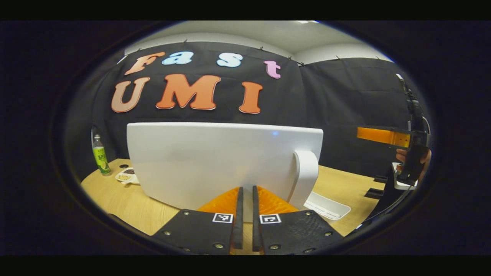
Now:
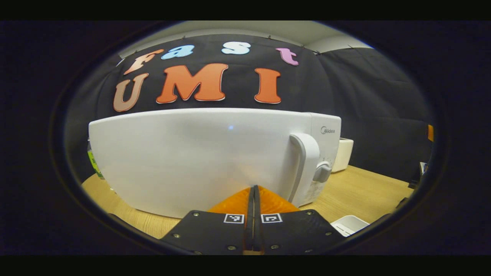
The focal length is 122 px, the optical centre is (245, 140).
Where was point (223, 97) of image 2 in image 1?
[214, 107]
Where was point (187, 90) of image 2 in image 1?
[184, 98]
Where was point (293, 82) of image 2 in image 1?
[272, 95]
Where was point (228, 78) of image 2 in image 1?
[219, 90]
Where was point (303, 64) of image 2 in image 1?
[284, 77]
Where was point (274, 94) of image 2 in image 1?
[255, 106]
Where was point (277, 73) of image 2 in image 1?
[260, 87]
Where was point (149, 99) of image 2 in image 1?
[149, 103]
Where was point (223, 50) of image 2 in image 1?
[218, 61]
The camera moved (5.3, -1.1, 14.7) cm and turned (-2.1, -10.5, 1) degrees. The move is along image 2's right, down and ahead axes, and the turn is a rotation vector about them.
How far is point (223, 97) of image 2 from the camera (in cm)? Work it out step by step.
Match in image 1: (214, 107)
Lens distortion: too large to triangulate
Estimated depth ≈ 59.8 cm
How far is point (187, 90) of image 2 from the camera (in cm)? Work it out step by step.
Match in image 1: (184, 98)
Lens distortion: too large to triangulate
Estimated depth ≈ 54.0 cm
